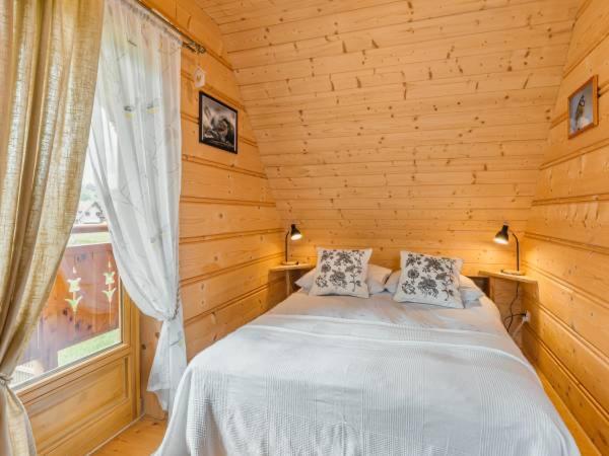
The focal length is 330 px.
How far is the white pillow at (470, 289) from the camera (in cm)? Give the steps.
Endpoints: (459, 277), (479, 302)
Physical span: about 24.0 cm
Span in the image = sqrt((479 - 459)^2 + (302 - 277)^2) = 32 px
Distance = focal length * physical span / span in the image = 330 * 24.0 / 32 = 247.5 cm
